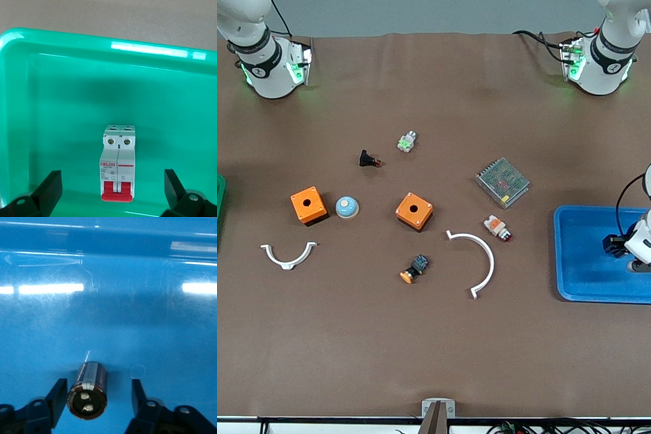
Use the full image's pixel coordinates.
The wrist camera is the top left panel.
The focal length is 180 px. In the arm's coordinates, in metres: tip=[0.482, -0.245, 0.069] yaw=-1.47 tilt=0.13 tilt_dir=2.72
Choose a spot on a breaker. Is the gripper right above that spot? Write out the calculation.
Breaker: at (118, 163)
Where the gripper would land: (113, 167)
Offset right in the image ≈ 0.005 m
Offset up in the image ≈ 0.006 m
Image right, in the arm's axes = (cos(yaw), sin(yaw)) = (cos(-1.47), sin(-1.47)) = (0.101, -0.995)
Image up, in the arm's axes = (-sin(yaw), cos(yaw)) = (0.995, 0.101)
Move = offset right · image right + offset up · image up = 0.005 · (0.101, -0.995) + 0.006 · (0.995, 0.101) = (0.006, -0.004) m
Goal = tip + move = (0.482, -0.245) + (0.006, -0.004) = (0.488, -0.249) m
Distance to move = √(0.006² + (-0.004)²) = 0.007 m
Lined up (within 0.02 m)? 0.007 < 0.02, so yes
